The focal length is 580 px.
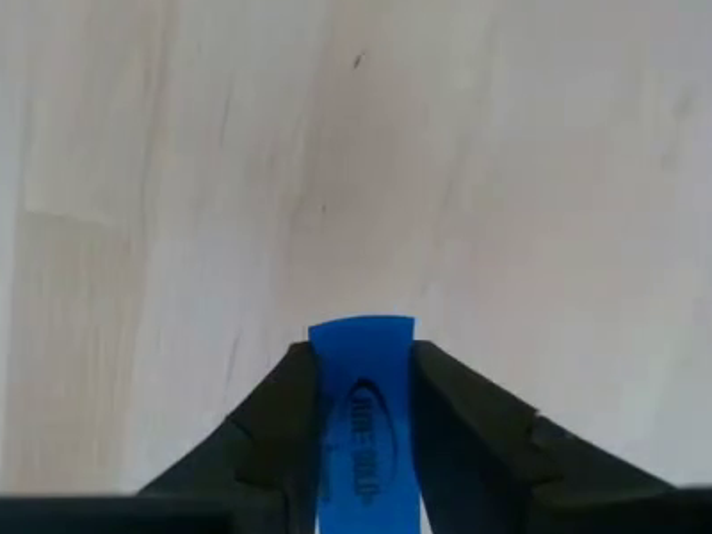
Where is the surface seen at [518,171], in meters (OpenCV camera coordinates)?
(0.052, -0.031, 0.191)

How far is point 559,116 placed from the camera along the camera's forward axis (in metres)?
0.187

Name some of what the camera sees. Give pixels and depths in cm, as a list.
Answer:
- tiny blue eraser (362, 428): 9.9 cm

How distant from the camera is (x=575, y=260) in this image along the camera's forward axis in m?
0.199

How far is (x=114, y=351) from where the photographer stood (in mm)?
203

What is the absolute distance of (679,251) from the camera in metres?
0.199

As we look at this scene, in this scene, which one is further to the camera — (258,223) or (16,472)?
(16,472)

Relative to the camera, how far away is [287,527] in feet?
0.215

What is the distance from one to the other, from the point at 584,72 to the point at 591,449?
0.483ft

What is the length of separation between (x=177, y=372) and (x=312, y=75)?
0.376ft

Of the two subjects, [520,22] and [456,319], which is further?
[456,319]

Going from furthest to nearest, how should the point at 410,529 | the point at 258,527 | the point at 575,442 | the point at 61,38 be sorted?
the point at 61,38
the point at 410,529
the point at 575,442
the point at 258,527

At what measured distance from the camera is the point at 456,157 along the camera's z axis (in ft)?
0.622

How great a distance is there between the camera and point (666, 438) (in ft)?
0.709

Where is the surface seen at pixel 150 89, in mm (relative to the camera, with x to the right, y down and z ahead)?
(-67, -57, 181)

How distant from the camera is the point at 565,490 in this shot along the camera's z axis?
0.195ft

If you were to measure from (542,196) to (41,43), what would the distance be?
0.170 m
